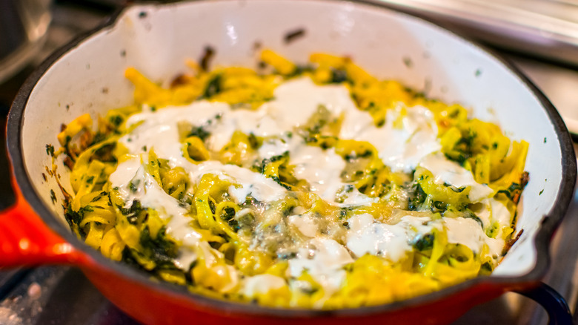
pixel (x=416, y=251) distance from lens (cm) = 28
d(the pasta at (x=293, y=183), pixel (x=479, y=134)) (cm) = 10
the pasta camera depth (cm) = 32
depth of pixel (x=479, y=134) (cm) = 34
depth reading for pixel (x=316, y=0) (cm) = 39
